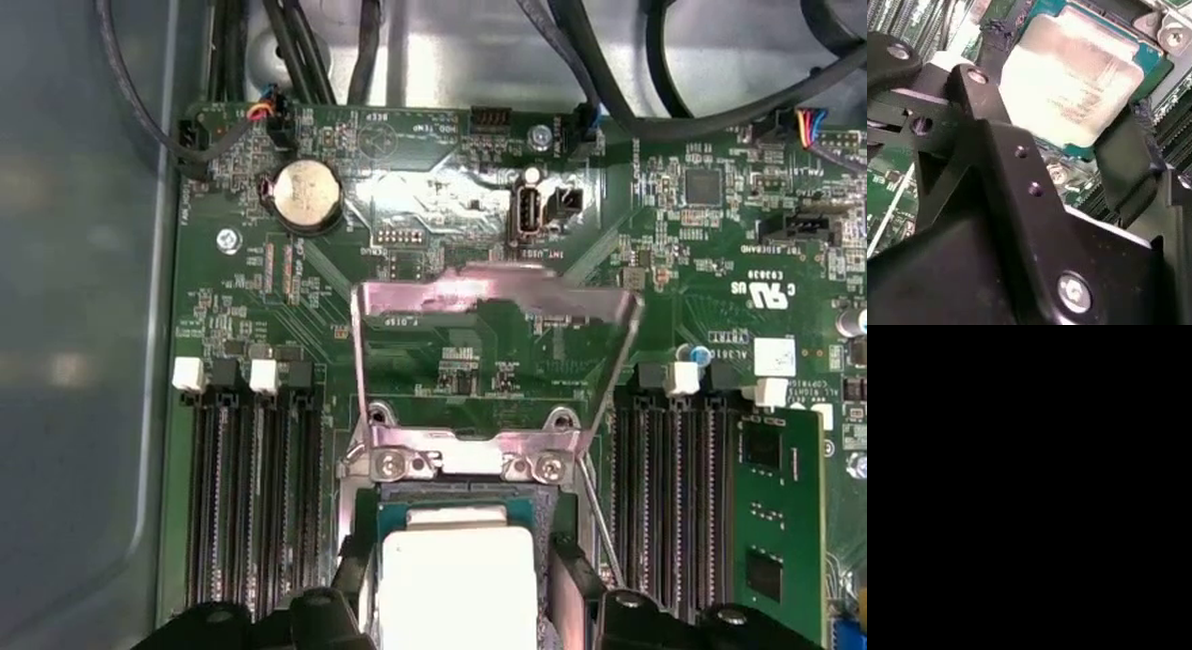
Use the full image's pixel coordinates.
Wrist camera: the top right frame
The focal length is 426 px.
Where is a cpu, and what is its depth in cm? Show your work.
Pixel: (1071, 82)
Edge pixels: (1045, 139), (1108, 19)
Size in pixels = sqrt((1108 - 1045)^2 + (139 - 19)^2) = 136 px
Physical size ≈ 4.5 cm
Depth = focal length * physical size / size in pixels = 426 * 4.5 / 136 = 14.1 cm
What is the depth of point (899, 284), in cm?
5.8
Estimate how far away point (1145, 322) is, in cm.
7.4
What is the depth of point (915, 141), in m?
0.105
